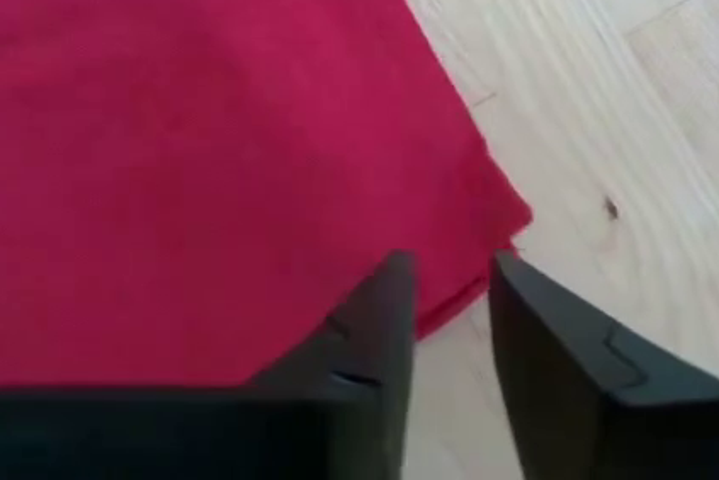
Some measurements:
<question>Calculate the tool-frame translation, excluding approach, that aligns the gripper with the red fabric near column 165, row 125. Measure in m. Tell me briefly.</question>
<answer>0.068 m to the left and 0.020 m up, roughly.</answer>
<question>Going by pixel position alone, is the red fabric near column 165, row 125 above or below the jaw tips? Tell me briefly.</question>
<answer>The red fabric near column 165, row 125 appears above the jaw tips in the image.</answer>
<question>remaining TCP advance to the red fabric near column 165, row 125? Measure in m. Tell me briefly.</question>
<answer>I'd say 0.035 m.</answer>
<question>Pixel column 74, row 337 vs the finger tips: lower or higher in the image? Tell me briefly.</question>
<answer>Pixel column 74, row 337 is lower in the image.</answer>
